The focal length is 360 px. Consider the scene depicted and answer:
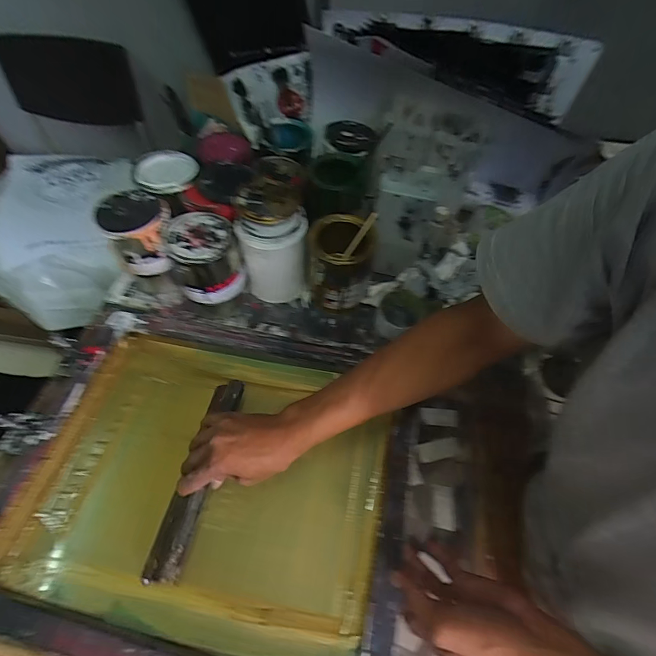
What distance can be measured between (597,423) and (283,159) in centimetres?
62.9

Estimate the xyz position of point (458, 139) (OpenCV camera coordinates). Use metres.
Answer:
(0.230, -0.332, 0.641)

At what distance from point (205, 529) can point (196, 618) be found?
87 mm

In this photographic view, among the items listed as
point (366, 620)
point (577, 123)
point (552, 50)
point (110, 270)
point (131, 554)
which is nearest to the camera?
point (366, 620)

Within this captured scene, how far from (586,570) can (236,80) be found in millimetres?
902

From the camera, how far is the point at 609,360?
0.24 m

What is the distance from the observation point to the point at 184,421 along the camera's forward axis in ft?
1.80

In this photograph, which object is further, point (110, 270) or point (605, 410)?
point (110, 270)

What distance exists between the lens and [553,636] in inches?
11.79

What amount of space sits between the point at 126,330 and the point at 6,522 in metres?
0.29

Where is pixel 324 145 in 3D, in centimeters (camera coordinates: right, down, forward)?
(-0.6, -35.4, 70.5)

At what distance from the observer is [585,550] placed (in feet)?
0.93

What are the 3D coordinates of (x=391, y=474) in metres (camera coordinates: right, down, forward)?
(0.077, 0.178, 0.443)

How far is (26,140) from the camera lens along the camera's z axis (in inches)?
41.91

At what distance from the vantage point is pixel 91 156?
1.09 m

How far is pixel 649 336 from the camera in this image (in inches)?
8.31

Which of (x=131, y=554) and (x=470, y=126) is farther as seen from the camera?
(x=470, y=126)

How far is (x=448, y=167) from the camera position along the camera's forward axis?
2.169 feet

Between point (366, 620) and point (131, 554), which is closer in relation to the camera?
point (366, 620)

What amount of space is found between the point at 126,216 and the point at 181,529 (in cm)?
46.9

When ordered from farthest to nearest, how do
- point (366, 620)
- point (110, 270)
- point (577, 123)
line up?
point (110, 270) > point (577, 123) > point (366, 620)

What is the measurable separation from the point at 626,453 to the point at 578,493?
0.07 meters

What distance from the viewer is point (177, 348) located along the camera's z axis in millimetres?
608
